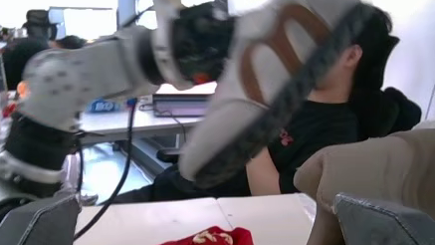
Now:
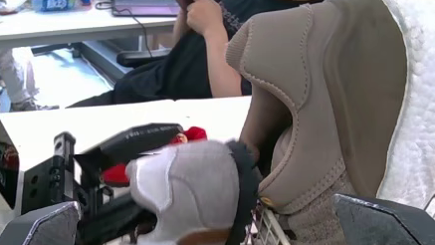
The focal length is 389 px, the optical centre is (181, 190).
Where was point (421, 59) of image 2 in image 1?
out of view
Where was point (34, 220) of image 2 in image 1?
on the gripper
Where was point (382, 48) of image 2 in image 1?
out of view
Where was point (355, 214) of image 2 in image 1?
on the gripper
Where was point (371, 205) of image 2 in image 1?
on the gripper
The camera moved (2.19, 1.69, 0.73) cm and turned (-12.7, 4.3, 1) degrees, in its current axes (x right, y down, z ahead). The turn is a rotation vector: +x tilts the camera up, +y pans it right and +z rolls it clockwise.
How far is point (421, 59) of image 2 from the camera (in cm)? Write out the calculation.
Match in image 1: out of view, so can't triangulate
Estimated depth ≈ 15.3 cm
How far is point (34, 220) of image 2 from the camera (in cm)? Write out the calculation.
Match in image 1: it moves with the camera, so can't triangulate
Estimated depth ≈ 8.1 cm
